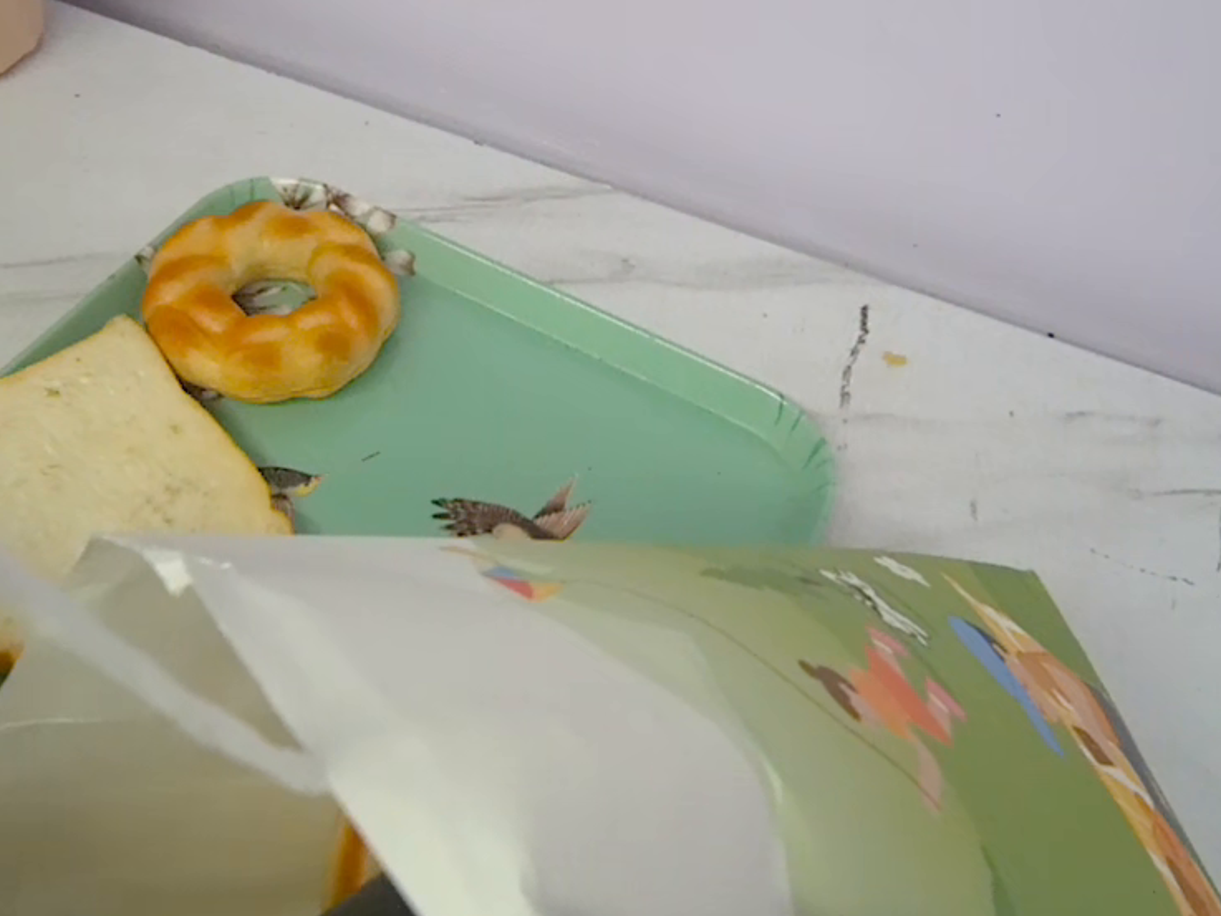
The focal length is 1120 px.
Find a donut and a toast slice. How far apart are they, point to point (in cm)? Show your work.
Donut: at (262, 356), depth ≈ 44.1 cm
Toast slice: at (75, 446), depth ≈ 40.6 cm
Gap across the image ≈ 6.7 cm
Depth gap = 44.1 - 40.6 = 3.5 cm
Straight-line distance = √(gap across the image² + depth gap²) = √(6.7² + 3.5²) = 7.6 cm
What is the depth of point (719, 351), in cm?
51.7
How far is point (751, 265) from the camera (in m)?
0.560
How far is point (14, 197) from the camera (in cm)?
52.0
